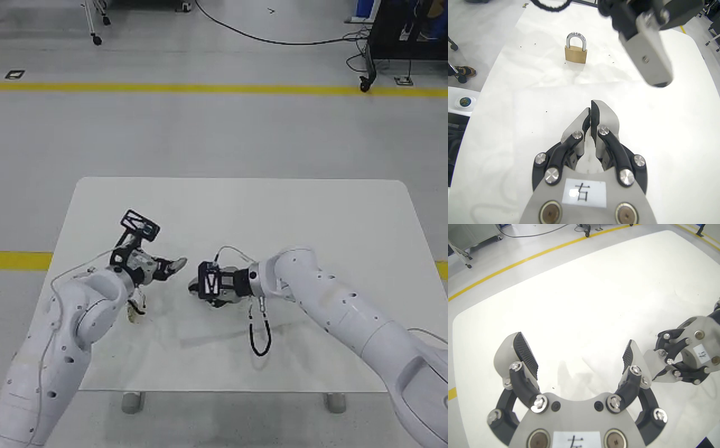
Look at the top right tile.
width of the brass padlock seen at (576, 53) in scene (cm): 4.3
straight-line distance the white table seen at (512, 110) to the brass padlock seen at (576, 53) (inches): 6.4
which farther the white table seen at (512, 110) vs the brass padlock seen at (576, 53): brass padlock
